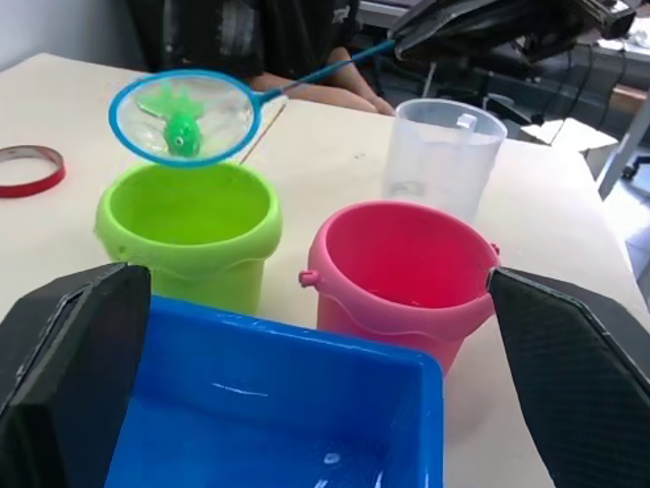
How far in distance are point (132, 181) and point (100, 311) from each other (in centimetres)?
29.8

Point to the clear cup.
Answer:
[442,156]

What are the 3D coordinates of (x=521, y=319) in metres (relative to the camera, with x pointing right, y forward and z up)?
(0.033, 0.089, -0.013)

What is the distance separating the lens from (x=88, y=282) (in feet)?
0.245

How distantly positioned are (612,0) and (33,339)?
0.251m

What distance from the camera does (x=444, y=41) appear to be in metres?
0.255

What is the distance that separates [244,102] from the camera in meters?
0.287

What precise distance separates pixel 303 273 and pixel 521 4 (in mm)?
175

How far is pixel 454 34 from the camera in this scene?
25.3 cm

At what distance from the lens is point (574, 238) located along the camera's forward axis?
1.753 ft

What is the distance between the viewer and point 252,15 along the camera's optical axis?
882 mm

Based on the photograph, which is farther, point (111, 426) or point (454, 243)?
point (454, 243)

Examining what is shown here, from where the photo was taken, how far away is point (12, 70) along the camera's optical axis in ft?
2.502

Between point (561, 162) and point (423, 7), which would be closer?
point (423, 7)

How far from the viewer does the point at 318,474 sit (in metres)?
0.271

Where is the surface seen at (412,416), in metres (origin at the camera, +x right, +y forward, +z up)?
(0.040, 0.245, -0.081)

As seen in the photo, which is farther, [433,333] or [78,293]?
[433,333]

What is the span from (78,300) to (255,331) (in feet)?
0.659
